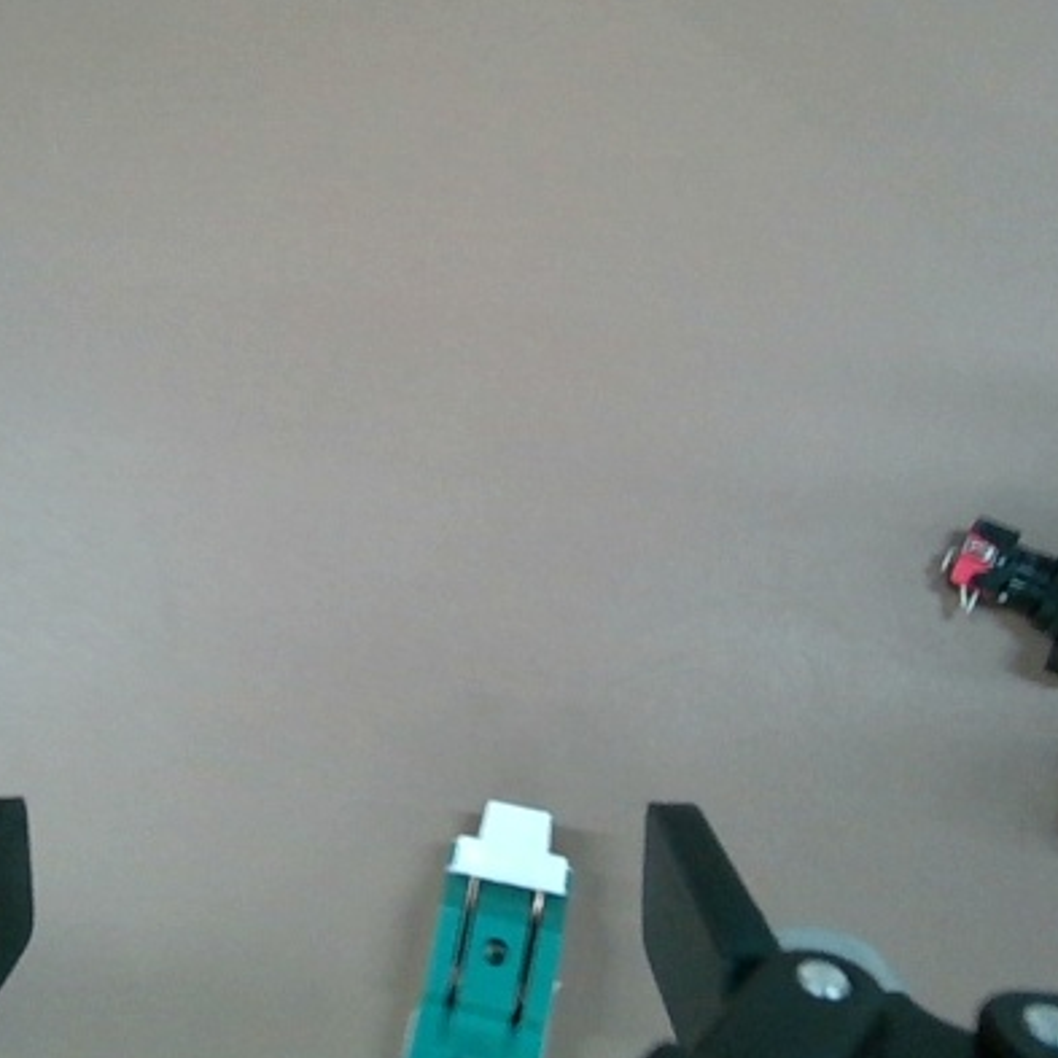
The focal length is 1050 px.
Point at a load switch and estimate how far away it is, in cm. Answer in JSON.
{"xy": [496, 994], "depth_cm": 33.9}
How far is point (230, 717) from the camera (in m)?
0.419
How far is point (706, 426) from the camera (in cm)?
43.9
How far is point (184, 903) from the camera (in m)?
0.399
